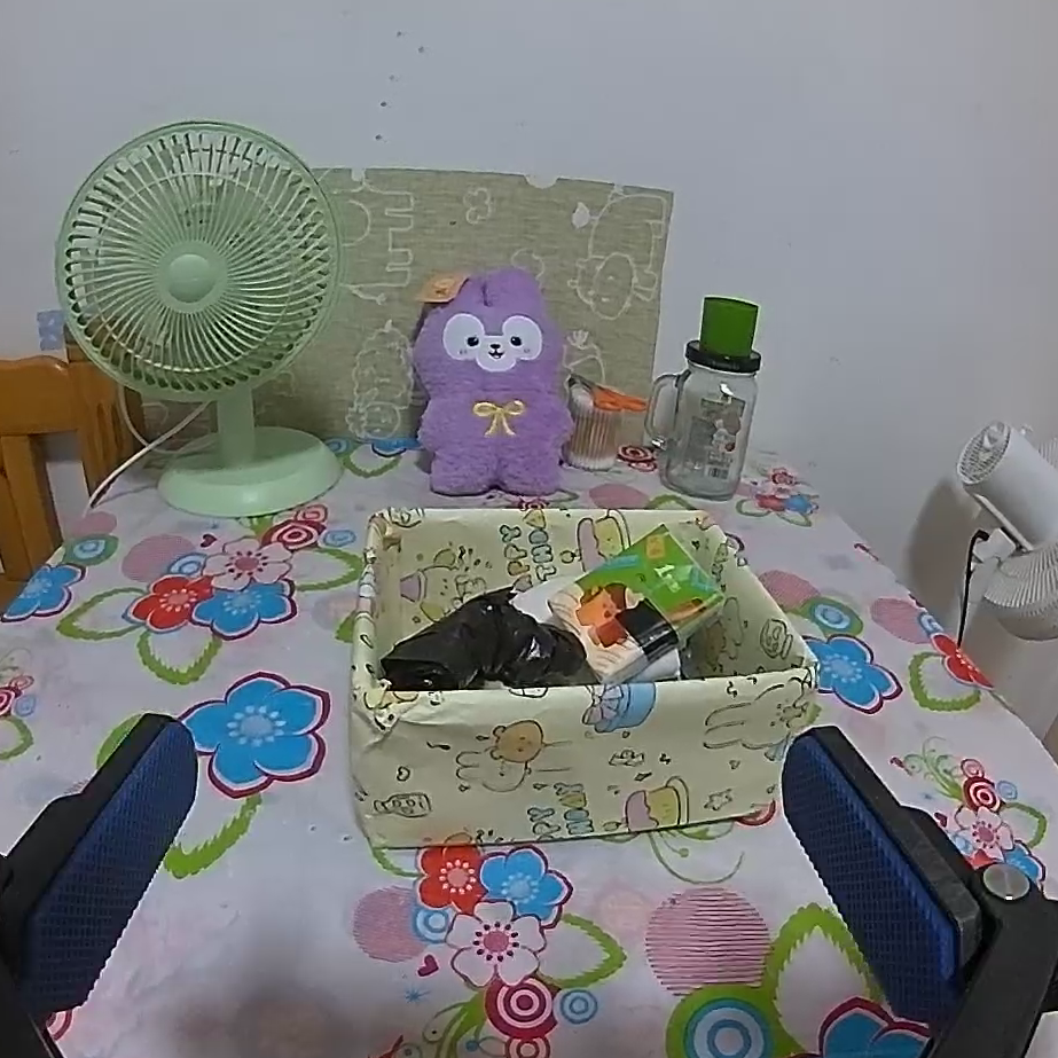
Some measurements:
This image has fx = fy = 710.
Which would survive longer if the image were gradually cropped from the left: the green lid at (730, 328) or the purple plush bunny at (492, 396)?
A) the green lid B) the purple plush bunny

A

Which half of the frame is the worse place to drop a tool that must not touch the white floor fan at (1053, 522), right or left?
A) right B) left

A

If the camera image were flipped horizontally, on which side of the green tissue pack at (652, 573) would the green desk fan at (200, 304) appear, right or left?
A) left B) right

B

To crop this photo so the white floor fan at (1053, 522) is cut out but the green tissue pack at (652, 573) stays in, which side should be trimmed: left or right?
A) right B) left

A

Moving straight at a fixed speed, which of the green tissue pack at (652, 573) or the purple plush bunny at (492, 396) would take the camera more seconds to touch?
A) the green tissue pack B) the purple plush bunny

B

